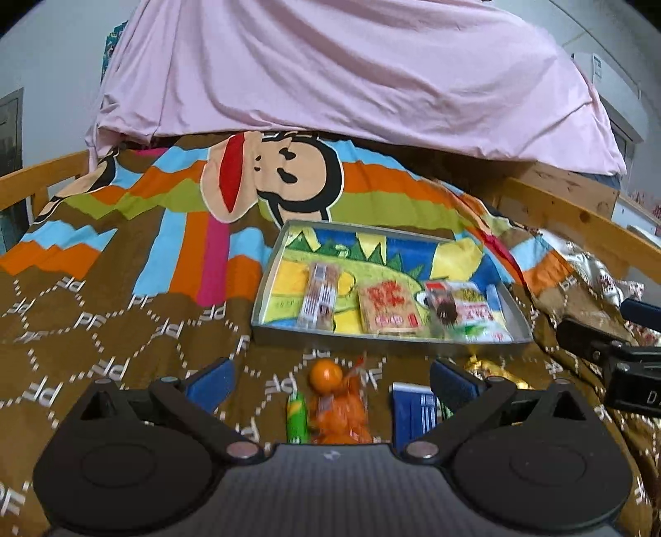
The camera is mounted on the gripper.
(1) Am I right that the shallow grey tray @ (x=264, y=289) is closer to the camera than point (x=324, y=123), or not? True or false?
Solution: true
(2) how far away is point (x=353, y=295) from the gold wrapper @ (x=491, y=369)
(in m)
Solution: 0.211 metres
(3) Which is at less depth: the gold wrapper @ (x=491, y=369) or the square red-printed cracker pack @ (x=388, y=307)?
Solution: the gold wrapper
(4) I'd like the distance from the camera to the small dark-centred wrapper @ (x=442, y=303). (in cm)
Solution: 39.5 centimetres
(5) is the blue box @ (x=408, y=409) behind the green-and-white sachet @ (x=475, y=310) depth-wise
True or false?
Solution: false
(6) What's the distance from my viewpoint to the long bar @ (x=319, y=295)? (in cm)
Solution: 37.3 centimetres
